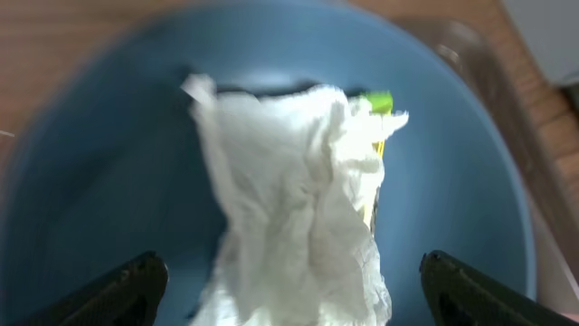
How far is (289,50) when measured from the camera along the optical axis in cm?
15.2

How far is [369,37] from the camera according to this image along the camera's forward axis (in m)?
0.145

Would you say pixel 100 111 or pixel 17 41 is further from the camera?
pixel 17 41

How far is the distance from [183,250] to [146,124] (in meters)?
0.063

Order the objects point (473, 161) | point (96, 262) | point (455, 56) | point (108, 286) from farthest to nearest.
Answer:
point (455, 56) > point (473, 161) > point (96, 262) > point (108, 286)

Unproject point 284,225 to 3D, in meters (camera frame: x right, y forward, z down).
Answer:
(-0.003, 0.127, 0.027)

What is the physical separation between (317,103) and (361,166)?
1.44 inches

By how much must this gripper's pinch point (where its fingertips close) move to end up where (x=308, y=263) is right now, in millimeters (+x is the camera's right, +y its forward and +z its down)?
(8, 26, 8)

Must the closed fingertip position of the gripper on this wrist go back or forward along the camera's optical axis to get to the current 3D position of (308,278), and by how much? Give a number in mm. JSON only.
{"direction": "forward", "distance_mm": 23}

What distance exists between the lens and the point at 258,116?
5.38 inches

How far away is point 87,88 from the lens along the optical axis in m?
0.112

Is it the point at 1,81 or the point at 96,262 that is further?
the point at 1,81

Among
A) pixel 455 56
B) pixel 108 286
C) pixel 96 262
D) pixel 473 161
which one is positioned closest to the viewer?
pixel 108 286

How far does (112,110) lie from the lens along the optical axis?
0.124 m

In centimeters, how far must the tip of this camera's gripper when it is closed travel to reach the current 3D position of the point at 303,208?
3.6

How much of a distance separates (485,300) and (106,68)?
145 millimetres

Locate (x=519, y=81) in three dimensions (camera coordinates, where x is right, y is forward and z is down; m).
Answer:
(0.181, 0.231, -0.065)

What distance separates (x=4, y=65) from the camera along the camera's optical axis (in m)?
0.146

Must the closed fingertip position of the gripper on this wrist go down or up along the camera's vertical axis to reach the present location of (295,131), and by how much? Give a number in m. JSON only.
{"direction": "up", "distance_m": 0.049}

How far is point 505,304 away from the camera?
6.2 cm

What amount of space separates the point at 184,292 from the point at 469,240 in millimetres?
137

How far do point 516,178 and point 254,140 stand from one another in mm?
118

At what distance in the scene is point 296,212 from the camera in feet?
0.419

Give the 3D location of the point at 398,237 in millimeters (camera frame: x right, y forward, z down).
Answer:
(58, 159, 40)

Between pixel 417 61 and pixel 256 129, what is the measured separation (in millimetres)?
85

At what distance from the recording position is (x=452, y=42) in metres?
0.215

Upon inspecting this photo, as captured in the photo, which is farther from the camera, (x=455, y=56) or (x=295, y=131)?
(x=455, y=56)
